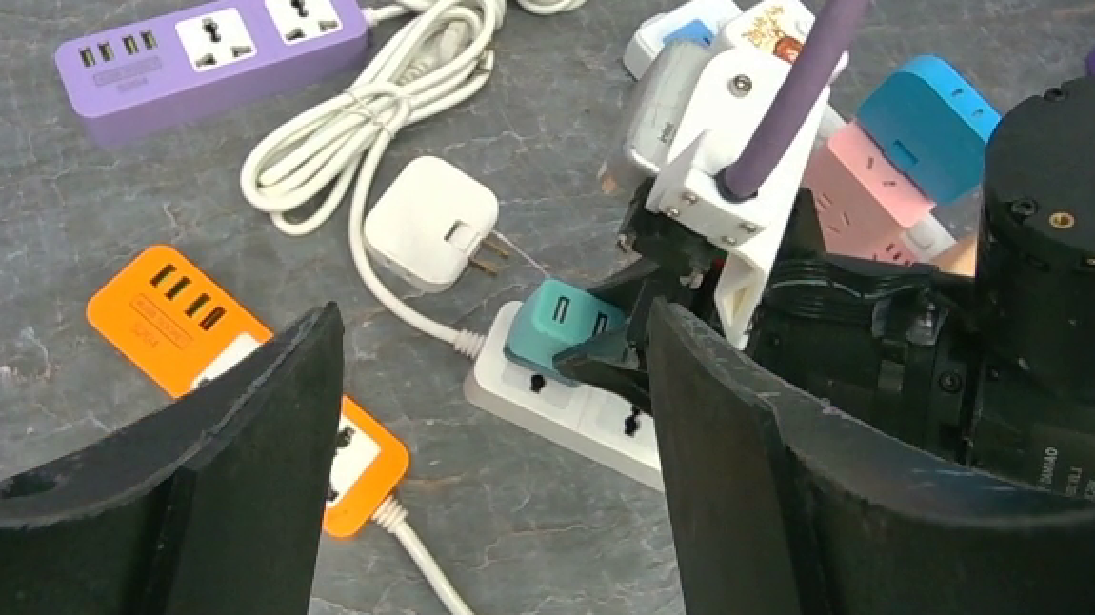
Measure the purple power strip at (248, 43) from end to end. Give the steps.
Physical size ≈ 15.5 cm
Edge pixels: (71, 100), (358, 9)
Size in the image = √((358 - 71)² + (100 - 9)²) = 301 px
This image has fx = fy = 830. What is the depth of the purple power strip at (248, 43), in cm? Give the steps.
Depth = focal length × physical size / size in the image = 830 × 15.5 / 301 = 42.7 cm
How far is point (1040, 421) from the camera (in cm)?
18.9
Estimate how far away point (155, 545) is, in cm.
6.6
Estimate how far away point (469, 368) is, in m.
0.420
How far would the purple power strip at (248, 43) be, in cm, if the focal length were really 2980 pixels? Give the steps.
Depth = focal length × physical size / size in the image = 2980 × 15.5 / 301 = 153.5 cm
